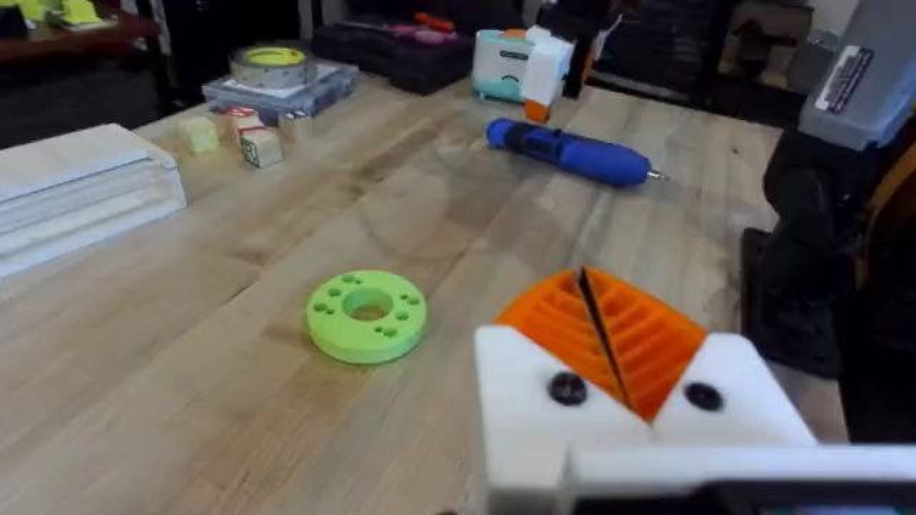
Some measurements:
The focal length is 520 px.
The physical width of the screwdriver near x=608, y=163 comes out to 4.4 cm.
The photo places the tape roll near x=272, y=66 at a depth of 68.1 cm.
The estimated depth of the screwdriver near x=608, y=163 from the camera is 60.3 cm.
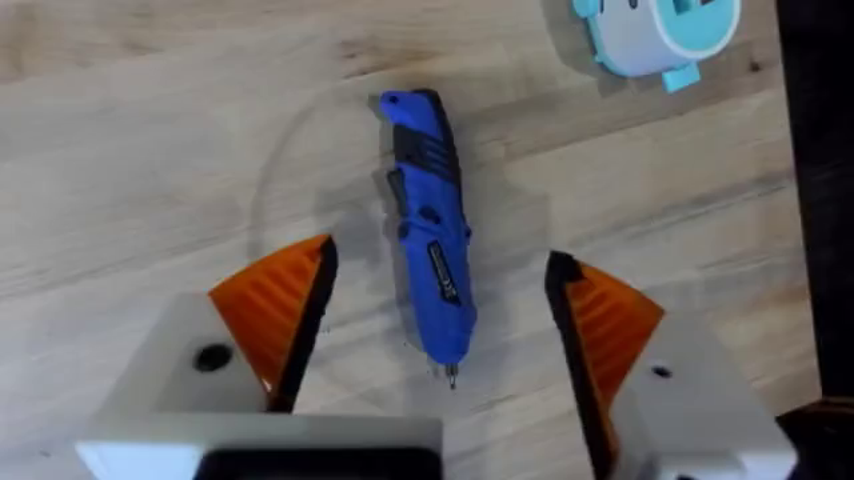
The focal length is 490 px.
The photo places the screwdriver near x=434, y=232 at a depth of 34.7 cm.
